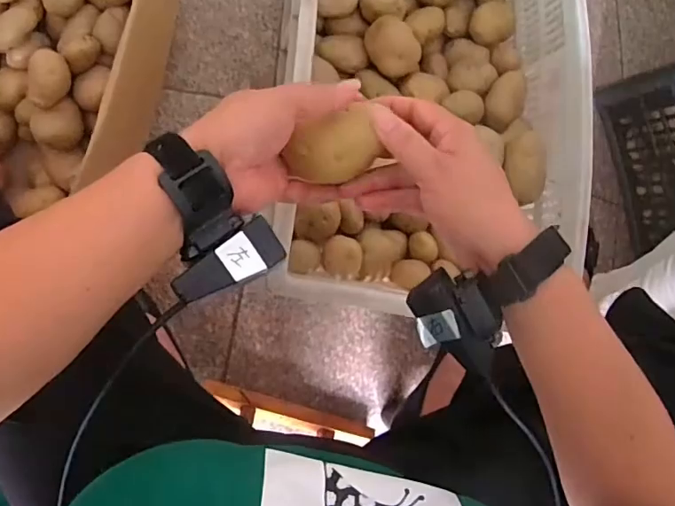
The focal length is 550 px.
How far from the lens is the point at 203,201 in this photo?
0.301m

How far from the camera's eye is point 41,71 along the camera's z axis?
1.565 feet

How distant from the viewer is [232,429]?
17.43 inches

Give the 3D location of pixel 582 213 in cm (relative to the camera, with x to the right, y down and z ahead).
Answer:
(25.5, -4.3, 51.7)

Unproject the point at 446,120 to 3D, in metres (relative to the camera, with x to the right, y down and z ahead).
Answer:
(0.077, -0.087, 0.357)

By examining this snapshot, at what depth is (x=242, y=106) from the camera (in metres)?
0.312

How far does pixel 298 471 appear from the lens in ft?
0.923

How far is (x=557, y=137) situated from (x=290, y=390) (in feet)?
1.529

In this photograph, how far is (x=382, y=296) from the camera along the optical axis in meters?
0.472

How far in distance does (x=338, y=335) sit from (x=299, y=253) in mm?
256

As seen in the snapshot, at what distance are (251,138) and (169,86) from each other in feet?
1.384

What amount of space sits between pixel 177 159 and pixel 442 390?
489 mm

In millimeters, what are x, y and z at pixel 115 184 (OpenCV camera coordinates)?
(-121, -40, 282)

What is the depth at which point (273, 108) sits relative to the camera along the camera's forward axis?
32.1 centimetres

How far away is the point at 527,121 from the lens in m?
0.612

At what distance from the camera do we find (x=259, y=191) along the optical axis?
0.347 meters
